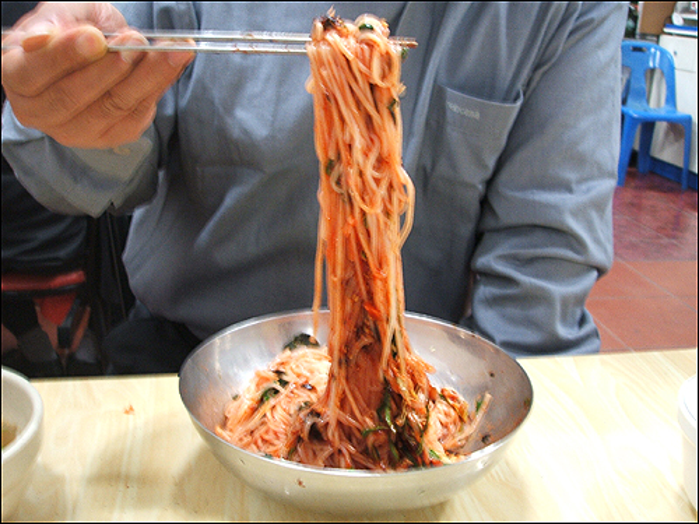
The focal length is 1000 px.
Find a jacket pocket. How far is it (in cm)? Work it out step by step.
Location: (467, 133)
Endpoints: (443, 176), (520, 91)
Span in the image = √((520 − 443)² + (176 − 91)²) = 115 px
Actual span ≈ 14.3 cm
Depth = focal length × actual span / span in the image = 1000 × 14.3 / 115 = 124.3 cm
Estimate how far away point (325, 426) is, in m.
0.861
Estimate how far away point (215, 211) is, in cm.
128.2
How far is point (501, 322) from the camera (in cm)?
124.7
